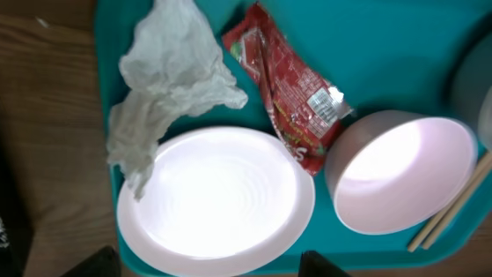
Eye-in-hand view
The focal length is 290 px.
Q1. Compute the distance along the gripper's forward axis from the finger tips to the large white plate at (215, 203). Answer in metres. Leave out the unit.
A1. 0.173

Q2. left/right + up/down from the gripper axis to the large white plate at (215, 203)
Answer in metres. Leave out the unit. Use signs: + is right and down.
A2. 0.004, 0.096

